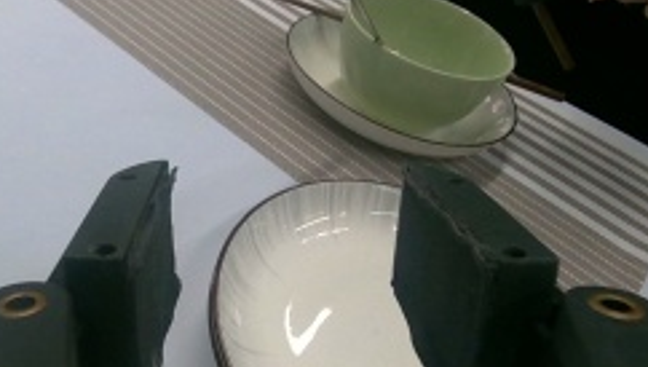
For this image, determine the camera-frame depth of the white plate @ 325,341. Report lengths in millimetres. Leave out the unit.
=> 264
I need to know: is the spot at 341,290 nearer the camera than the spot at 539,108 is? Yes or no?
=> yes
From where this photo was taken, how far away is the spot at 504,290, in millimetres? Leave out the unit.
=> 79
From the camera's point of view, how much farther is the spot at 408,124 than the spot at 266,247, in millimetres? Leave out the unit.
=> 132
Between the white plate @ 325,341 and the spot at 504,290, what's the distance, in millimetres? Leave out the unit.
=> 195
